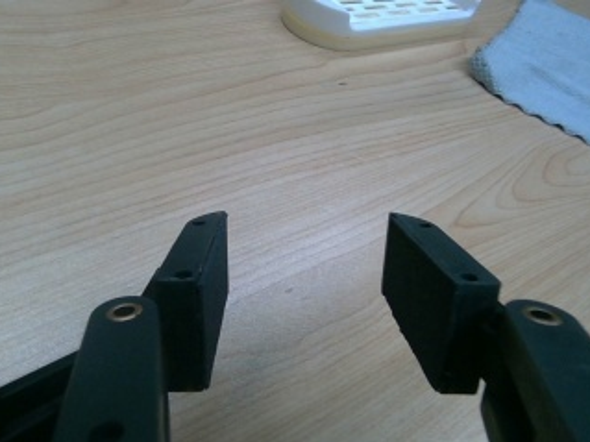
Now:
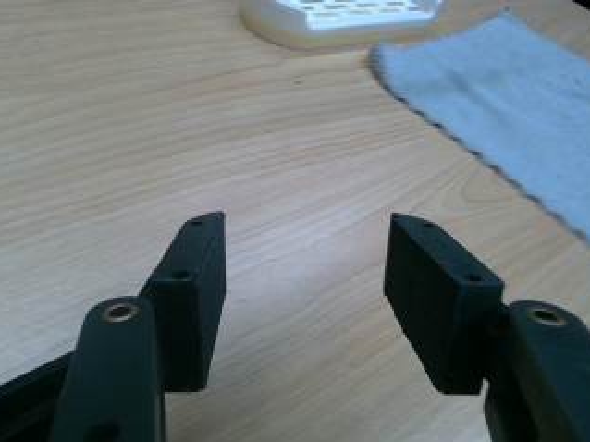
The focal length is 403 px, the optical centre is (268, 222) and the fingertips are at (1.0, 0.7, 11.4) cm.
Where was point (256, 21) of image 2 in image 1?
[298, 23]
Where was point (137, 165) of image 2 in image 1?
[195, 166]
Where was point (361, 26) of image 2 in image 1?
[402, 26]
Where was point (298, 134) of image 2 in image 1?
[347, 134]
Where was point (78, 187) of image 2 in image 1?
[141, 188]
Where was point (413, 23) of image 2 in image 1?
[454, 21]
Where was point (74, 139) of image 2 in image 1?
[134, 141]
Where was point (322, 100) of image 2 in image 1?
[368, 101]
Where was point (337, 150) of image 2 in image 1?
[386, 150]
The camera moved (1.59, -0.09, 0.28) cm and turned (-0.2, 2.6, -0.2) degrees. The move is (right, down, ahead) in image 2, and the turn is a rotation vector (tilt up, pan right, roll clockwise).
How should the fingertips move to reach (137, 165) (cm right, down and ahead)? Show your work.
In image 1: (195, 166)
Lens distortion: small
With the camera's turn undone = (195, 166) rotated by (0.2, -2.6, 0.2) degrees = (176, 164)
Shift in x = 176 - 137 = 39 px
Pixels from centre = 176 - 268 = -92 px
Depth = (focal length · move right - pixels from centre · move ahead) / shift = (403 · 1.59 - (-92) · 0.28) / 39 = (640.77 - (-25.76)) / 39 = 666.53 / 39 = 17.1 cm
Right of the camera = (x - centre x) · depth / focal length = (137 - 268) · 17.1 / 403 = -5.6 cm
Down from the camera = (y - centre y) · depth / focal length = (165 - 222) · 17.1 / 403 = -2.4 cm
From the fingertips = (right, down, depth) - fingertips = (-5.6, -2.4, 17.1) - (1.0, 0.7, 11.4) = (-6.6, -3.1, 5.7) cm
Between the fingers? no
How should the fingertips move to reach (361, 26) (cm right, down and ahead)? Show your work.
In image 1: (402, 26)
Lens distortion: small
With the camera's turn undone = (402, 26) rotated by (0.2, -2.6, 0.2) degrees = (383, 27)
Shift in x = 383 - 361 = 22 px
Pixels from centre = 383 - 268 = 115 px
Depth = (focal length · move right - pixels from centre · move ahead) / shift = (403 · 1.59 - 115 · 0.28) / 22 = (640.77 - 32.2) / 22 = 608.57 / 22 = 27.7 cm
Right of the camera = (x - centre x) · depth / focal length = (361 - 268) · 27.7 / 403 = 6.4 cm
Down from the camera = (y - centre y) · depth / focal length = (26 - 222) · 27.7 / 403 = -13.5 cm
From the fingertips = (right, down, depth) - fingertips = (6.4, -13.5, 27.7) - (1.0, 0.7, 11.4) = (5.4, -14.2, 16.3) cm
Between the fingers? no
